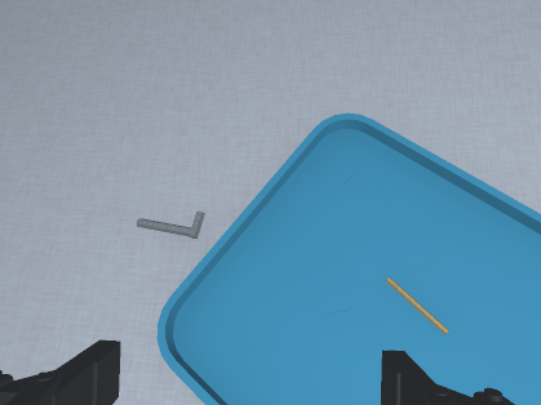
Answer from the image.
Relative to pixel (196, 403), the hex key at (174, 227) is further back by 0.03 m.
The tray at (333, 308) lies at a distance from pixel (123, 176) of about 0.17 m.
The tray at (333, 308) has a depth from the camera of 0.21 m.
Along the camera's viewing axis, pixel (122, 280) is 0.24 m out.
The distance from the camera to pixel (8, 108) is 0.31 m.
